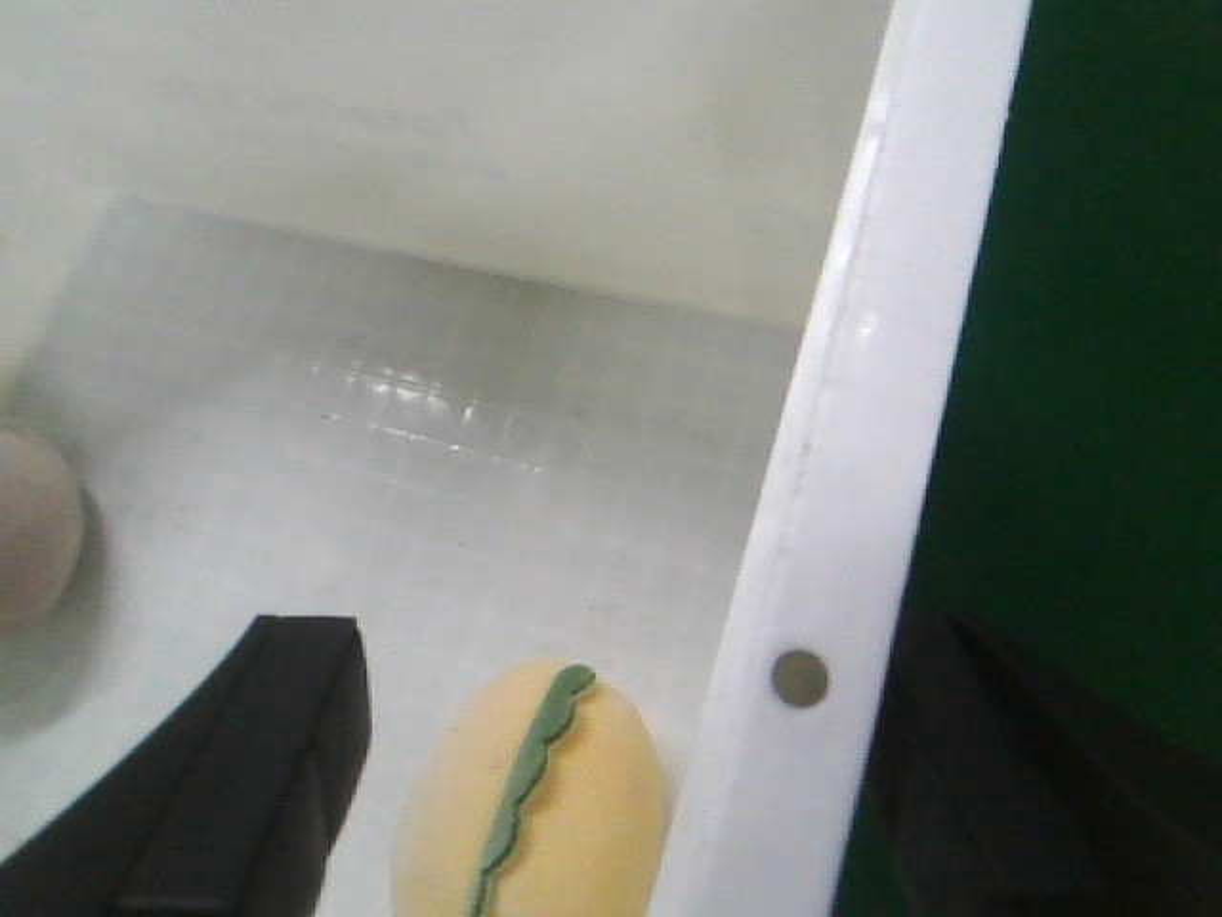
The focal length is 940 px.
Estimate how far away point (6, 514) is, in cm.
32.9
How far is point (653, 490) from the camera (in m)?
0.33
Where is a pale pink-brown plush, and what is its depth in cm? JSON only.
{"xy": [29, 526], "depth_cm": 33.7}
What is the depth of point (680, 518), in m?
0.32
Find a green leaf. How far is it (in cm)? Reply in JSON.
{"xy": [505, 828], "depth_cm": 25.6}
